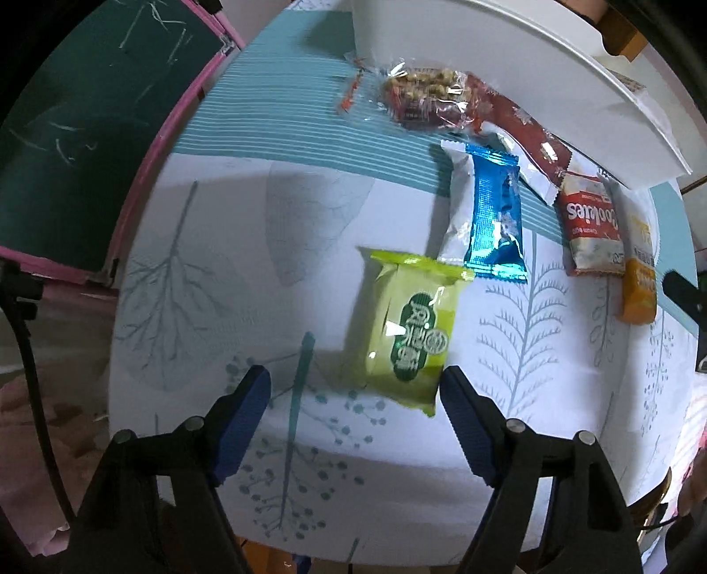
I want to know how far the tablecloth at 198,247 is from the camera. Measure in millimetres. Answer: Approximately 131 millimetres.
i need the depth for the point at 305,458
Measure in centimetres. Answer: Maybe 11.9 centimetres.
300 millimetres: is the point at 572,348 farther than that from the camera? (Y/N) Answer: N
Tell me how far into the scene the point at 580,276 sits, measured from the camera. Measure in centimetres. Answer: About 12.9 centimetres.
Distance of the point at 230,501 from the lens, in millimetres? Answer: The depth is 114 millimetres.
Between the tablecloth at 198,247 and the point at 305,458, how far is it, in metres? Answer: Just about 0.125 metres.
